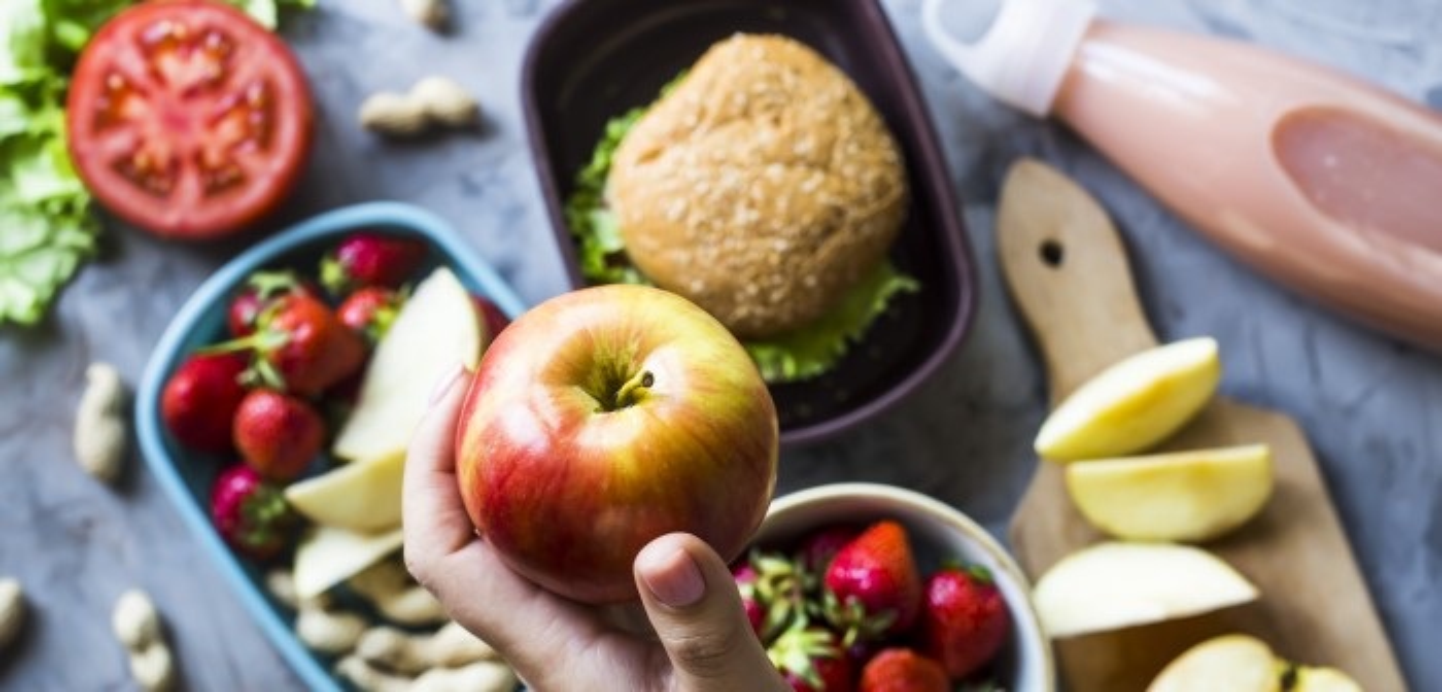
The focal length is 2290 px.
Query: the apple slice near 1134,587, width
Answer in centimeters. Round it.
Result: roughly 3cm
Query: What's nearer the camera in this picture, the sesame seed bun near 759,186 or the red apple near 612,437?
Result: Looks like the red apple.
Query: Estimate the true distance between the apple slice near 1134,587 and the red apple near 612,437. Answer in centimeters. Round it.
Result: Around 26cm, point to point.
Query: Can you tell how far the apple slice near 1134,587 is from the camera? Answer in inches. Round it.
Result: I'd estimate 30in.
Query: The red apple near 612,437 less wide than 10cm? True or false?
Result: True.
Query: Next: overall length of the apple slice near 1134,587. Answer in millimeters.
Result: 71mm end to end.
